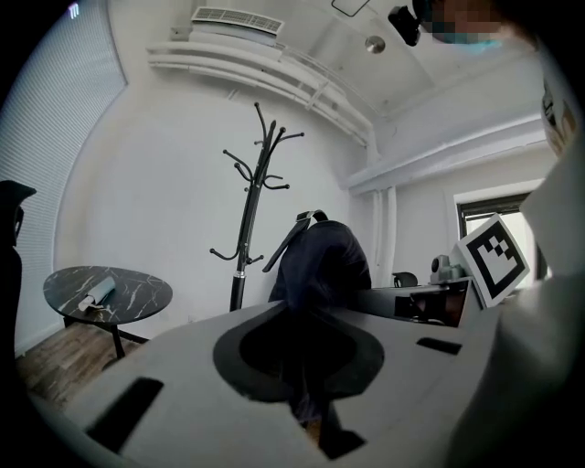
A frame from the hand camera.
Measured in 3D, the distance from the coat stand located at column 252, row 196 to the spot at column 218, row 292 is 91.0 cm.
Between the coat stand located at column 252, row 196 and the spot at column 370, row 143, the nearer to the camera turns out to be the coat stand located at column 252, row 196.
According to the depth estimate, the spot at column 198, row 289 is 94.6 cm from the camera.
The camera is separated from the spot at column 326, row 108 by 129.6 cm.
